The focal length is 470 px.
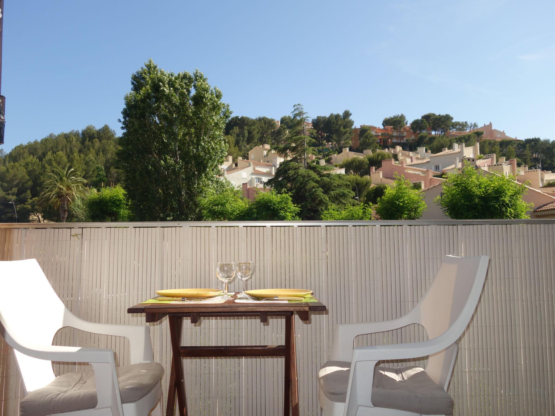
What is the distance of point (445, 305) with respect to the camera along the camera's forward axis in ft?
5.18

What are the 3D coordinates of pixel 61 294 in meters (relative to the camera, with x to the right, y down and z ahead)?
(-0.99, 0.40, 2.15)

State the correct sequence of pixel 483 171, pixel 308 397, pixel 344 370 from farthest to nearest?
pixel 483 171, pixel 308 397, pixel 344 370

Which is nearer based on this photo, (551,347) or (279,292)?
(279,292)

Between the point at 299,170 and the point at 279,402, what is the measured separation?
85.4ft

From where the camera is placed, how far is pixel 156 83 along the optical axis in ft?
87.6

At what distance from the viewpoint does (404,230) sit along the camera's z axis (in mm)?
2223

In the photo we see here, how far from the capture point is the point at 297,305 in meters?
1.48

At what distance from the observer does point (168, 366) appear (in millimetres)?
2141

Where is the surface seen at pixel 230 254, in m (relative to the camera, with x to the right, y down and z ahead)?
(-0.22, 0.22, 2.21)

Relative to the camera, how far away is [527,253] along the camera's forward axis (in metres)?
2.21

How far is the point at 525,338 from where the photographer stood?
2.18 meters

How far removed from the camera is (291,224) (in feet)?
7.16

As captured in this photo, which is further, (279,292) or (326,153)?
(326,153)

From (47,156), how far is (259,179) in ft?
44.6

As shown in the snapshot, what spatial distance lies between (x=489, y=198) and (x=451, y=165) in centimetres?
1301

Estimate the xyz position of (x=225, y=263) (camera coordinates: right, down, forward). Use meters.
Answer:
(-0.20, 0.21, 1.77)

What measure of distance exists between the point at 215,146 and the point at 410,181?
595 inches

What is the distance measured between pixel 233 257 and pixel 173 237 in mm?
298

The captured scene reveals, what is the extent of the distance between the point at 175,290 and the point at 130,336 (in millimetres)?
229

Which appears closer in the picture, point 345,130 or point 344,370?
point 344,370

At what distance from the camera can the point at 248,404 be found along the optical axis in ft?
7.05

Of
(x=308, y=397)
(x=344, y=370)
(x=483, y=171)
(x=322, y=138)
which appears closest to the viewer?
(x=344, y=370)
